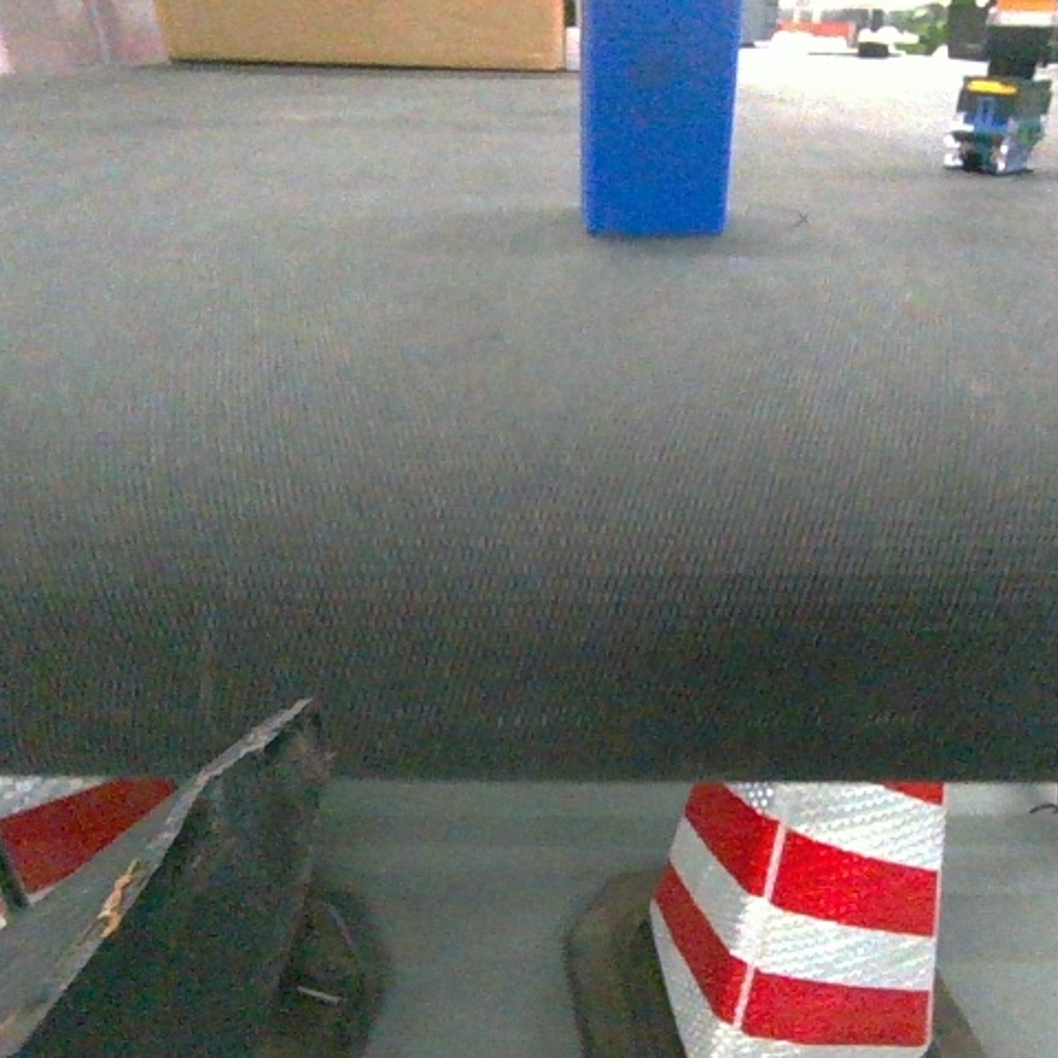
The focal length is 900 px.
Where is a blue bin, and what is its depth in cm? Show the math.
Pixel: (657, 56)
Edges: (583, 117), (732, 117)
Apparent span = 732 − 583 = 149 px
Physical span ≈ 4.5 cm
Distance from the camera = focal length × physical span / apparent span = 900 × 4.5 / 149 = 27.2 cm
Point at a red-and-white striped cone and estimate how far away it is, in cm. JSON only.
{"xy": [796, 909], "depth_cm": 62.8}
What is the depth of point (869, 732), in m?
0.17
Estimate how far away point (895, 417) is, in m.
0.18
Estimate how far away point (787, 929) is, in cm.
63.5
